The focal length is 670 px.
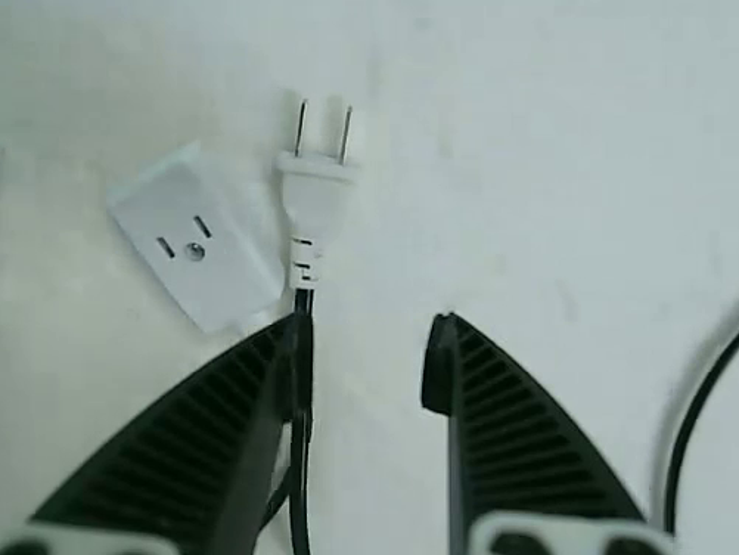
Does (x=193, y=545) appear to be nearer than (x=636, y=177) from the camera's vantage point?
Yes

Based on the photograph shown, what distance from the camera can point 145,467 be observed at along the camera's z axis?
0.299ft

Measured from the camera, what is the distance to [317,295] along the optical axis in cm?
20.7

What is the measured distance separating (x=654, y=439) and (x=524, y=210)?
0.09 meters

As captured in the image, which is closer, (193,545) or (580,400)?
(193,545)

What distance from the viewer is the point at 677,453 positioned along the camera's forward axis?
0.740 feet

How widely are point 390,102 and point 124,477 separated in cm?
12.7

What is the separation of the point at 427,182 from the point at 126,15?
0.10m

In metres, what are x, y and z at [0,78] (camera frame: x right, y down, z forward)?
(-0.103, -0.055, 0.181)

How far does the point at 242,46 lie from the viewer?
179 mm

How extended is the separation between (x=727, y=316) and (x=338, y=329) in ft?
0.39

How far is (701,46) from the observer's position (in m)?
0.18

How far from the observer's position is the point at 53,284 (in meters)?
0.20

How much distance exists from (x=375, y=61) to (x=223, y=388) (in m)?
0.11

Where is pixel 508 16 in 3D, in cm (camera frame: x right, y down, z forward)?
(3.7, -6.9, 17.7)

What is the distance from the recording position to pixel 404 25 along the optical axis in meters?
0.18

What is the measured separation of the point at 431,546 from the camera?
24.4cm

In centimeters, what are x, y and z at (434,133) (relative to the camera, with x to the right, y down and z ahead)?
(1.8, -4.1, 18.8)

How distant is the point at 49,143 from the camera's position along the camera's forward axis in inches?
7.39

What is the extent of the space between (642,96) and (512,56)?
0.122 feet

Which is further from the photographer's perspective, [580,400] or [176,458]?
[580,400]
